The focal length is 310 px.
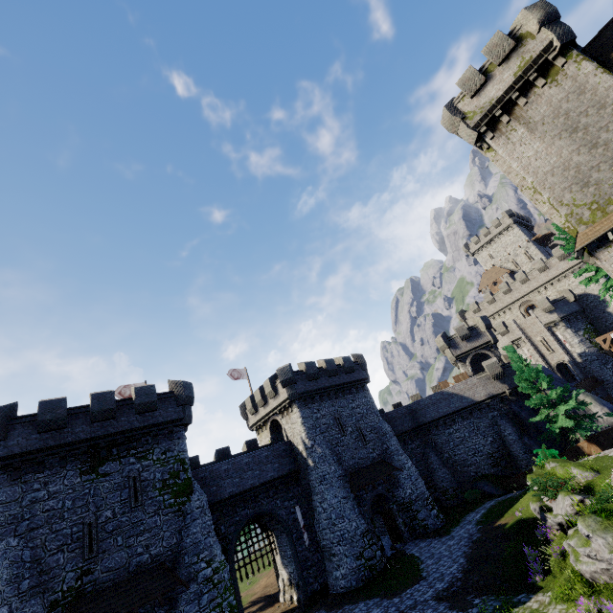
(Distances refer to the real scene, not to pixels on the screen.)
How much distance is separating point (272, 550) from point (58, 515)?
56.2 ft

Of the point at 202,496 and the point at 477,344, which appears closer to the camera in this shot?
the point at 202,496

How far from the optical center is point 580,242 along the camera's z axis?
17.7 m

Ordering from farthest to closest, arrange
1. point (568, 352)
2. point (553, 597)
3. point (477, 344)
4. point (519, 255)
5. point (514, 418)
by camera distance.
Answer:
point (519, 255)
point (568, 352)
point (477, 344)
point (514, 418)
point (553, 597)

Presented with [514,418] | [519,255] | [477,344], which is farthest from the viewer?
[519,255]

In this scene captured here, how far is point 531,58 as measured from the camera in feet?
63.6

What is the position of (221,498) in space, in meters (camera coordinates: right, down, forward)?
(-6.54, 14.81, 23.64)

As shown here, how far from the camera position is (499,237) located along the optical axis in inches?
2552

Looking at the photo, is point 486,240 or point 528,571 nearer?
point 528,571

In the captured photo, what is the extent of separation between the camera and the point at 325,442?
27.6 metres

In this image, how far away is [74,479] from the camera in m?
18.1

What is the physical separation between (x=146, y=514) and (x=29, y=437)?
8.17 meters

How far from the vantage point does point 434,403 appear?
117 feet

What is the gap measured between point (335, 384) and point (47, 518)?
22.9m

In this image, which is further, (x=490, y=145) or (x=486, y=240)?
(x=486, y=240)

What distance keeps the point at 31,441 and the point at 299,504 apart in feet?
66.2

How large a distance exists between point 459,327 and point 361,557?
93.6 ft

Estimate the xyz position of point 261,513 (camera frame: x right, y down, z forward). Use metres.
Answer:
(-3.66, 16.70, 24.69)

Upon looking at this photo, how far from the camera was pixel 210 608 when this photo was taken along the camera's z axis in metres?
17.3

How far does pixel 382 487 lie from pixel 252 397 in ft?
51.4

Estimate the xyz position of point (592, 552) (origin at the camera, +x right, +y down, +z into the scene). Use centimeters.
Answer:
(1063, 914, 1140)

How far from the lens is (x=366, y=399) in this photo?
33.2 meters

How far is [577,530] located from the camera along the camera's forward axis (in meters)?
12.7
